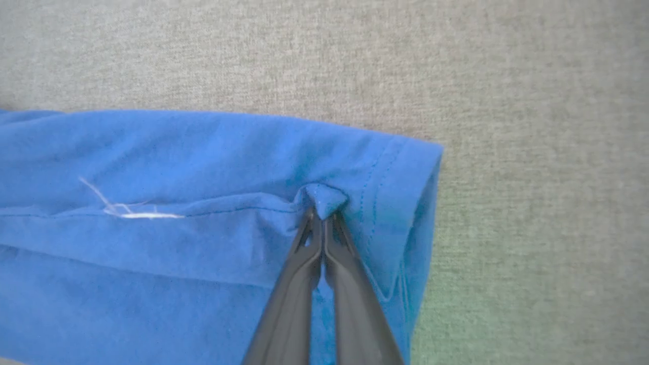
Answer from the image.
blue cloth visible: YES
